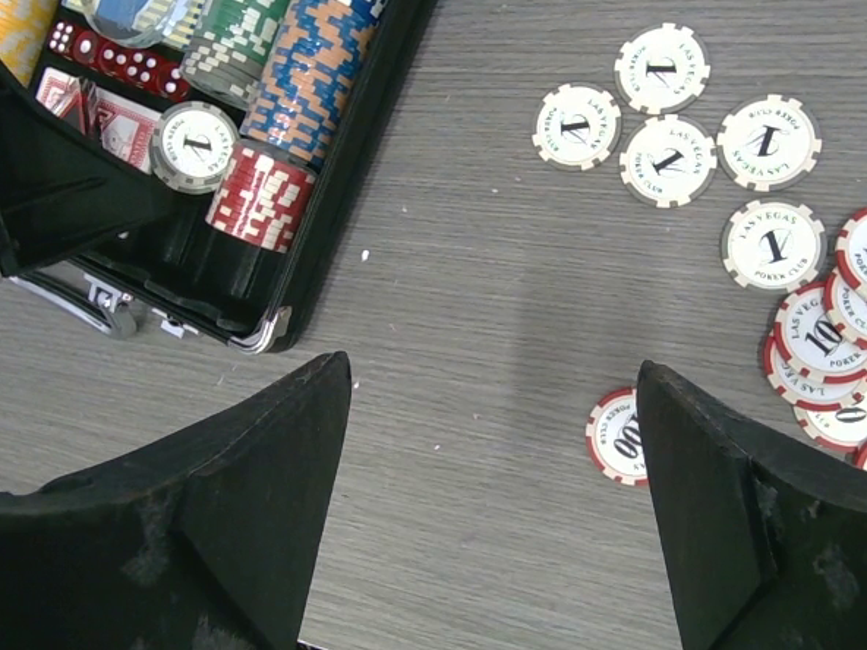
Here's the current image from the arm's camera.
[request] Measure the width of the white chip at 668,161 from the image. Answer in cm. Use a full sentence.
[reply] Side to side, the width of the white chip at 668,161 is about 3.9 cm.
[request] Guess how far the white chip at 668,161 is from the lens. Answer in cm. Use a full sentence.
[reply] Relative to the camera, the white chip at 668,161 sits at a depth of 26.5 cm.
